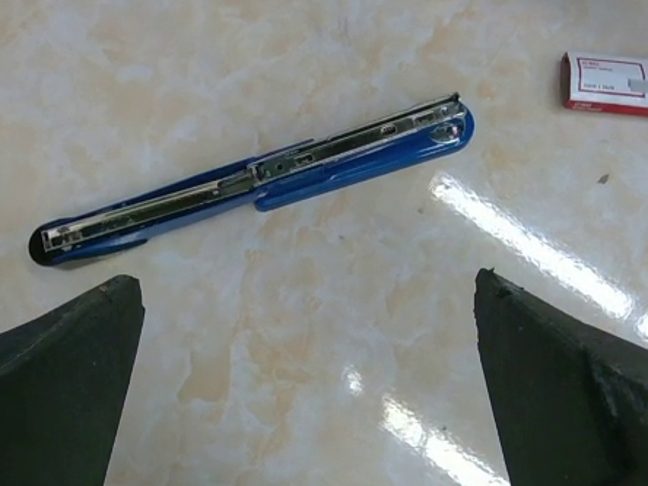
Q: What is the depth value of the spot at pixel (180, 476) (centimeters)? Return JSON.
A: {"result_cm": 33.6}
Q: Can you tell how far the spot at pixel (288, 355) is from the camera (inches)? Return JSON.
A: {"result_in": 13.8}
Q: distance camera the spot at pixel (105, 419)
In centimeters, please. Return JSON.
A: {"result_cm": 12.4}
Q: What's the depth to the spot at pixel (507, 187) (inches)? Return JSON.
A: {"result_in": 14.7}
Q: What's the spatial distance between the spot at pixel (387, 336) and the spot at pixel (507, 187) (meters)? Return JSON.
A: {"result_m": 0.124}
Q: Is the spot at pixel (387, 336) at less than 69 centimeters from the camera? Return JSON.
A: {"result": true}
